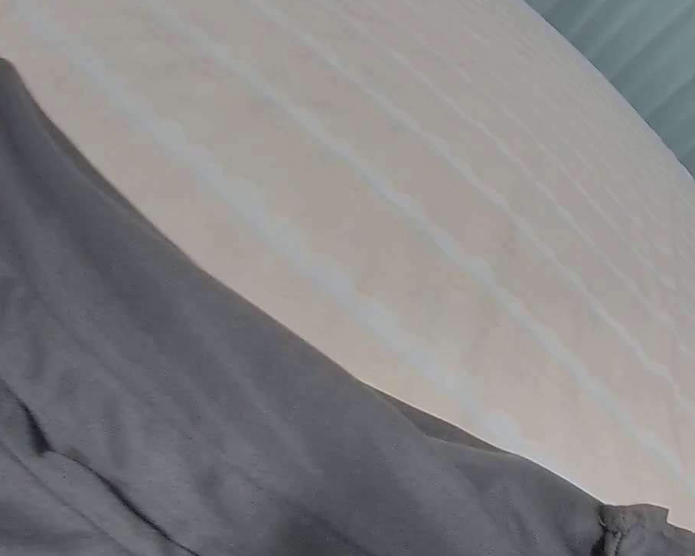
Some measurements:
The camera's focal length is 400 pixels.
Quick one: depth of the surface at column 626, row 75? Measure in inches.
43.9 in
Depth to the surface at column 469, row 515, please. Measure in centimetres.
14.1 cm
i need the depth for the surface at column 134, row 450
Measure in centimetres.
12.5 cm
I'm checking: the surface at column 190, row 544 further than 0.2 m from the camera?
no
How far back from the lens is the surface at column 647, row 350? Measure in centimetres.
26.3 cm
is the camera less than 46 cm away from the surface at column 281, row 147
yes
